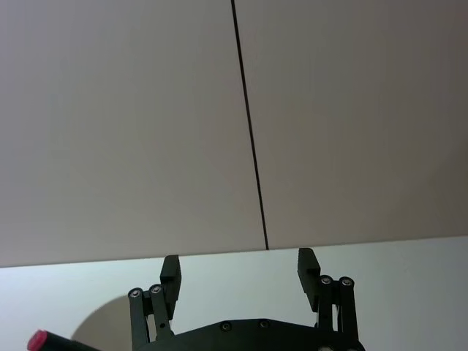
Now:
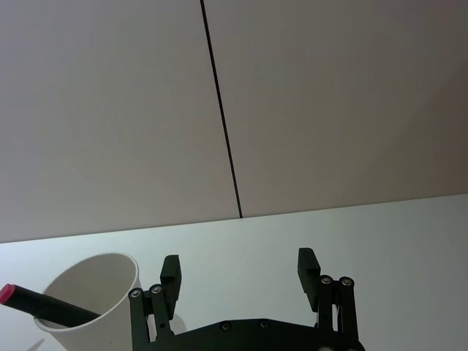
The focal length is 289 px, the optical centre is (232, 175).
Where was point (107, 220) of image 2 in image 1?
[127, 246]
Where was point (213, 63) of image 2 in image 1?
[245, 90]
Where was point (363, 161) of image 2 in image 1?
[401, 194]
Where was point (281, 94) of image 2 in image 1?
[316, 123]
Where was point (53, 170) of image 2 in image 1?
[75, 194]
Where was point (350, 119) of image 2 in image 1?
[389, 150]
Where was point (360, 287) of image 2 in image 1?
[405, 339]
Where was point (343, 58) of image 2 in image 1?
[383, 88]
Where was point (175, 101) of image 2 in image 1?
[203, 128]
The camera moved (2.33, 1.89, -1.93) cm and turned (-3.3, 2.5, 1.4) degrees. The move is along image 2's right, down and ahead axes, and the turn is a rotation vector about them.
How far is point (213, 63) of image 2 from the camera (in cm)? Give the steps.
Match in image 1: (245, 90)
Lens distortion: small
Corrected for the turn = (245, 90) rotated by (3.3, -2.5, -1.4) degrees = (230, 72)
Parallax in x = 230 − 213 = 17 px
Pixels from centre = 230 − 232 = -2 px
Depth = (focal length × move right − pixels from centre × move ahead) / parallax = (289 × 2.33 − (-2) × (-1.93)) / 17 = (673.37 − 3.86) / 17 = 669.51 / 17 = 39.4 cm
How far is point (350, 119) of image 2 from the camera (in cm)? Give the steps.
Match in image 1: (389, 150)
Lens distortion: small
Corrected for the turn = (389, 150) rotated by (3.3, -2.5, -1.4) degrees = (373, 130)
Parallax in x = 373 − 350 = 23 px
Pixels from centre = 373 − 232 = 141 px
Depth = (focal length × move right − pixels from centre × move ahead) / parallax = (289 × 2.33 − 141 × (-1.93)) / 23 = (673.37 − (-272.13)) / 23 = 945.5 / 23 = 41.1 cm
